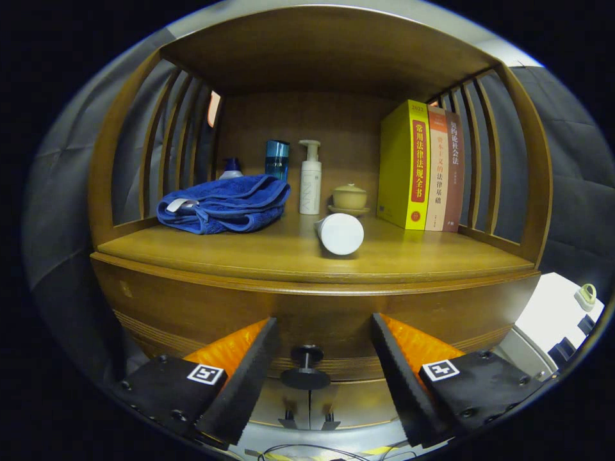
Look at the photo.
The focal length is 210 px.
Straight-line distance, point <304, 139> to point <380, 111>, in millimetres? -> About 208 millimeters, straight-line.
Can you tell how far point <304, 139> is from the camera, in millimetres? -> It's 447 millimeters away.
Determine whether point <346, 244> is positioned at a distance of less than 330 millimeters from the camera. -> yes
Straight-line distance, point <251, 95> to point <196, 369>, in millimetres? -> That's roughly 592 millimeters.
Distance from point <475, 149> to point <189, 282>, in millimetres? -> It comes to 437 millimeters.
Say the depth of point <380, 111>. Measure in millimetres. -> Around 415 millimeters.
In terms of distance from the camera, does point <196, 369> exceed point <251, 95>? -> no
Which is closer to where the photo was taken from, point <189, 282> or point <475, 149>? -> The nearer one is point <189, 282>.
